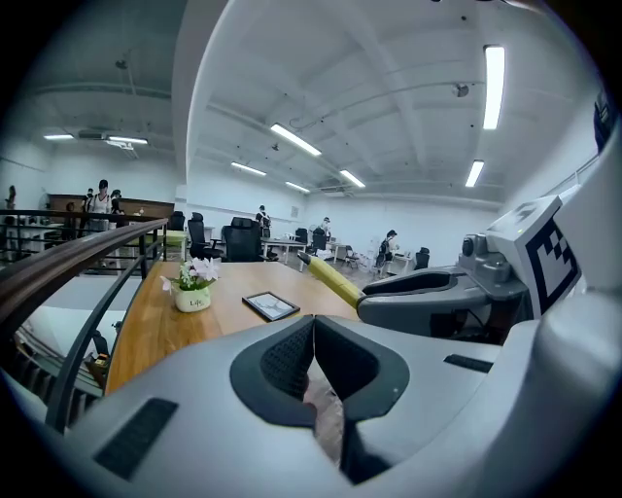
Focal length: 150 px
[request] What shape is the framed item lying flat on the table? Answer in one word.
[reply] Rectangular
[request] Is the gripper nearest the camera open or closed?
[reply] Nearly closed, tips together
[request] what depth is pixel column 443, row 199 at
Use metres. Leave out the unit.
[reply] 3.75
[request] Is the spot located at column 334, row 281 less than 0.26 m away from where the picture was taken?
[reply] yes
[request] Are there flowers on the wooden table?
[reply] Yes
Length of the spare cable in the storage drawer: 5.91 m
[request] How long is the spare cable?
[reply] 5.91 m
